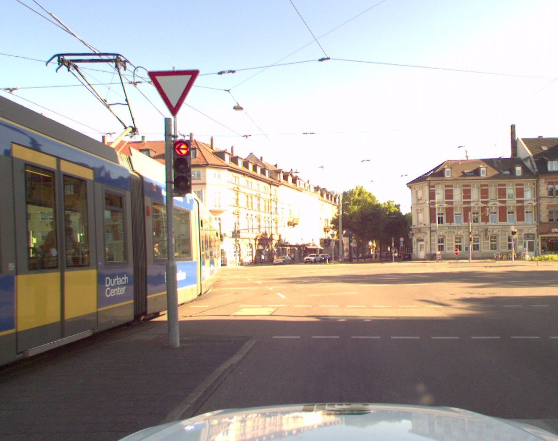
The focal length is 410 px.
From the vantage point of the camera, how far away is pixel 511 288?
1354cm

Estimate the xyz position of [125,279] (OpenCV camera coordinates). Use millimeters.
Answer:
(-2537, 1014, 7254)

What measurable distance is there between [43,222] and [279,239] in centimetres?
7143

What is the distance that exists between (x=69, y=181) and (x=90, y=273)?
1330mm

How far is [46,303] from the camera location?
17.6 ft

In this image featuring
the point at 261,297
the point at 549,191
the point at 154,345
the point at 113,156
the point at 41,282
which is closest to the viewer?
the point at 41,282

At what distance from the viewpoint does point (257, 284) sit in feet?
60.1

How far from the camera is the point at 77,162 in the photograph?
20.4ft

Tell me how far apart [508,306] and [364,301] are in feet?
12.4

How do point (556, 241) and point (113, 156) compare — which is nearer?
point (113, 156)

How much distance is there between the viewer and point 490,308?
31.0 ft

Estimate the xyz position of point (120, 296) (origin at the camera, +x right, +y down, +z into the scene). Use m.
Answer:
(-2.55, 1.26, 7.05)

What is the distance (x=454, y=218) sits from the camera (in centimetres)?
5476

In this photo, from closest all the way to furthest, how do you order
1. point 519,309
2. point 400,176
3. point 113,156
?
point 113,156, point 519,309, point 400,176

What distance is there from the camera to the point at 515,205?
53.7 m

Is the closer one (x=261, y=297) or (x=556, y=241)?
(x=261, y=297)

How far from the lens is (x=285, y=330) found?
24.8 feet

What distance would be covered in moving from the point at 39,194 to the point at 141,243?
2.55 metres

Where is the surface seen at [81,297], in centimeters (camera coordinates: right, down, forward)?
(-272, 109, 607)

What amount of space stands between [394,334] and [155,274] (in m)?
4.81

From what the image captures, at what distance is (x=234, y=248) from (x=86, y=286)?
5681 centimetres

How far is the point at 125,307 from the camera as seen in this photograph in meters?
7.18

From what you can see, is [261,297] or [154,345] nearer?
[154,345]
